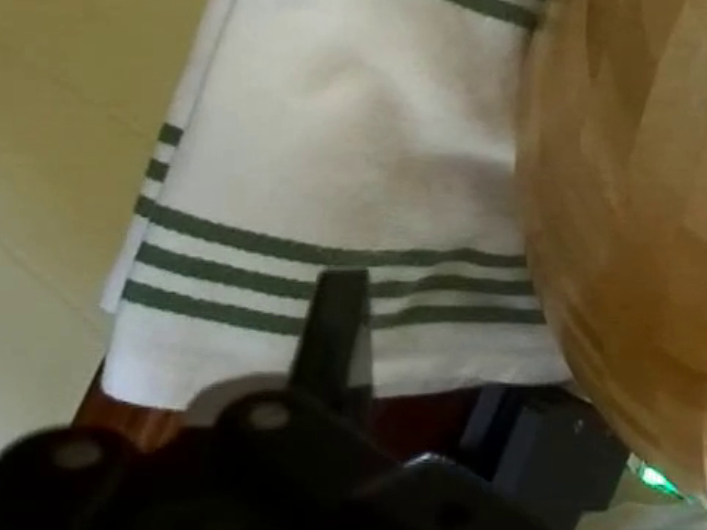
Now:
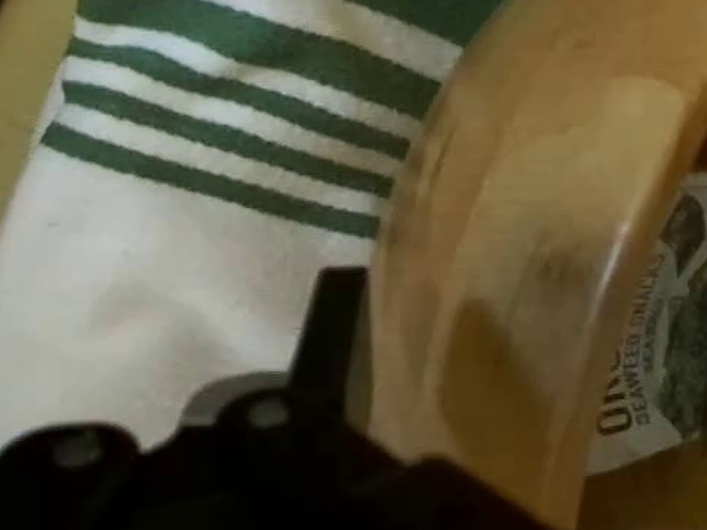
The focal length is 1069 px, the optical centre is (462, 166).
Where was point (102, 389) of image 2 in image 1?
[320, 135]
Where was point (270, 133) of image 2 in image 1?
out of view
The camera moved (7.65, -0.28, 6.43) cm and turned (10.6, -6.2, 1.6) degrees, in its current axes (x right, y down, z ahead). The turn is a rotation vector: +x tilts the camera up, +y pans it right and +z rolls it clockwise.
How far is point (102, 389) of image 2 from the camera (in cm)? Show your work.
Match in image 1: (320, 135)
Lens distortion: small
Corrected for the turn = (320, 135) rotated by (-10.6, 6.2, -1.6) degrees = (438, 336)
Shift in x = 438 - 102 = 336 px
Pixels from centre = 438 - 462 = -24 px
Depth = (focal length * move right - pixels from centre * move ahead) / shift = (1069 * 7.65 - (-24) * 6.43) / 336 = (8177.85 - (-154.32)) / 336 = 8332.17 / 336 = 24.8 cm
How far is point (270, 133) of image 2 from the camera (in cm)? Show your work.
Match in image 1: out of view, so can't triangulate
Depth by eye ≈ 25.6 cm
